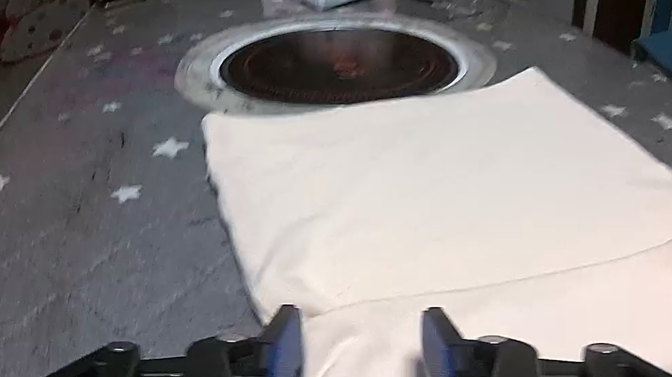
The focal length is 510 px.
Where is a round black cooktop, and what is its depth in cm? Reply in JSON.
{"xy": [356, 64], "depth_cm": 47.9}
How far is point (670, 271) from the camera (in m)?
0.204
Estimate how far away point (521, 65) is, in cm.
47.4
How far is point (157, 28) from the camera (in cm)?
61.2
